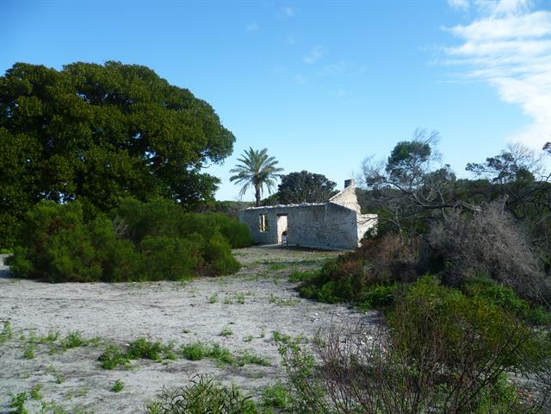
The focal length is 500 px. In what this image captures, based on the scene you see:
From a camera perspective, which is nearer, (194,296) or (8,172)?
(194,296)

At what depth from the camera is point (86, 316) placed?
8.74 metres

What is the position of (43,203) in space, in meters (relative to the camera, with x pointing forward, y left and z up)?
(15.42, 7.16, 0.12)

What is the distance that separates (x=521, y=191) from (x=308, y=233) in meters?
15.2

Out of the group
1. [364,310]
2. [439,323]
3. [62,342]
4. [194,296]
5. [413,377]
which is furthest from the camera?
[194,296]

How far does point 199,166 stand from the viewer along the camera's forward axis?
26109mm

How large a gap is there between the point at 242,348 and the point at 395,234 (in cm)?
856

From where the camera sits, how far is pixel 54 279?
541 inches

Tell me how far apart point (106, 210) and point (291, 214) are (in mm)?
12433

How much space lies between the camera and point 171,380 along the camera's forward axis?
5.23 m

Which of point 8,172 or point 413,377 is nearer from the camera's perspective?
point 413,377

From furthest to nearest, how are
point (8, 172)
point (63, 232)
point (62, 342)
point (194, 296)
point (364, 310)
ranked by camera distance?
1. point (8, 172)
2. point (63, 232)
3. point (194, 296)
4. point (364, 310)
5. point (62, 342)

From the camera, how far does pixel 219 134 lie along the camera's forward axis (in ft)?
88.5

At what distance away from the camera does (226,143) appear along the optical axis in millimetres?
27375

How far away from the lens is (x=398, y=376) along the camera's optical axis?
10.6ft

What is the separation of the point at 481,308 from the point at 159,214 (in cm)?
1235

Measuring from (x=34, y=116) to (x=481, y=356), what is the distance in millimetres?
22124

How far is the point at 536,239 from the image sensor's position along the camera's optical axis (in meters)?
11.7

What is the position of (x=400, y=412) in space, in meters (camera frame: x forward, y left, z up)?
(2.91, -0.73, -1.19)

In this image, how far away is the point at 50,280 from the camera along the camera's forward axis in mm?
13797

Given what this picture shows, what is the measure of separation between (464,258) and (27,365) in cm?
843

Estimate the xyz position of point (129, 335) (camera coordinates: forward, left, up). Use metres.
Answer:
(7.39, 2.16, -1.89)

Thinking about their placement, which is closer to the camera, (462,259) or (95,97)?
(462,259)
